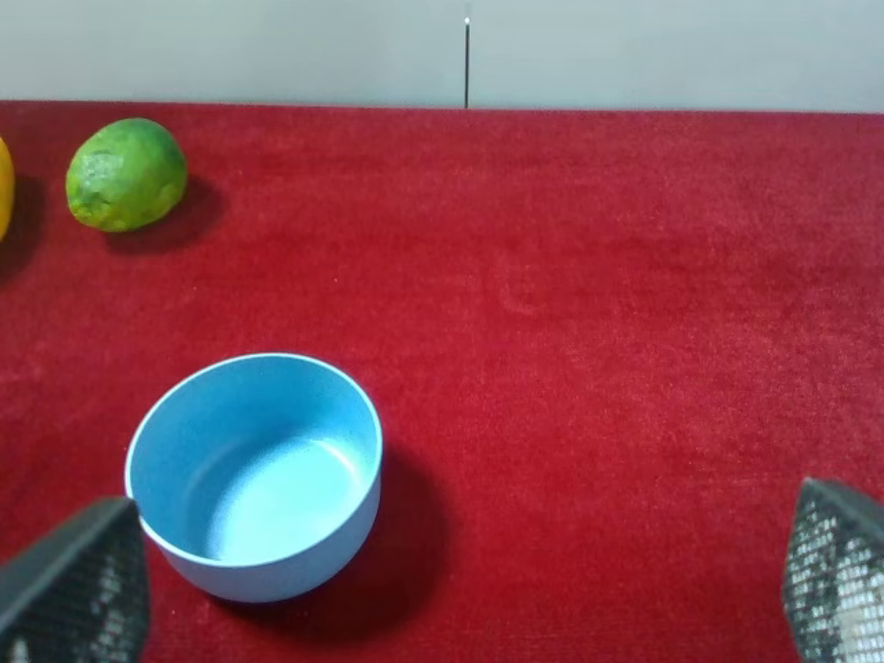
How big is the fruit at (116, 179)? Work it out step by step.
Actual size ≈ 7.9 cm
Opposite edges: (67, 205), (178, 149)
Size in pixels = √((178 − 67)² + (205 − 149)²) = 124 px
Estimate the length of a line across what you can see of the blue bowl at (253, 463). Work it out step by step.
Actual size ≈ 11.7 cm
Opposite edges: (253, 355), (253, 601)
Size in pixels = 601 − 355 = 246 px
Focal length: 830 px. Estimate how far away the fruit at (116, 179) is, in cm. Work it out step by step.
Distance = focal length × actual size / size in pixels = 830 × 7.9 / 124 = 52.9 cm
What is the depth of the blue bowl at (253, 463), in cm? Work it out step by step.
Distance = focal length × actual size / size in pixels = 830 × 11.7 / 246 = 39.5 cm
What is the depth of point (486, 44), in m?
0.631
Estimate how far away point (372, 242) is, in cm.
55.9
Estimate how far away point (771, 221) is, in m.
0.572
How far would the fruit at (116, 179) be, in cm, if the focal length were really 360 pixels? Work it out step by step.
Distance = focal length × actual size / size in pixels = 360 × 7.9 / 124 = 22.9 cm
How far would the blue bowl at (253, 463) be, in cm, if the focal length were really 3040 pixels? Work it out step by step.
Distance = focal length × actual size / size in pixels = 3040 × 11.7 / 246 = 144.6 cm
